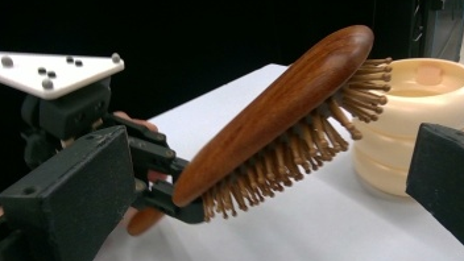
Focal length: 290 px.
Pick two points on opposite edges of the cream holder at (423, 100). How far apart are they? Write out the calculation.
Physical size ≈ 12.8 cm
Edge pixels: (376, 189), (457, 63)
Apparent size = √((457 − 376)² + (189 − 63)²) = 150 px
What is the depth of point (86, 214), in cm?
6.8
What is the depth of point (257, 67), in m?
1.429
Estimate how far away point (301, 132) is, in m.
0.130
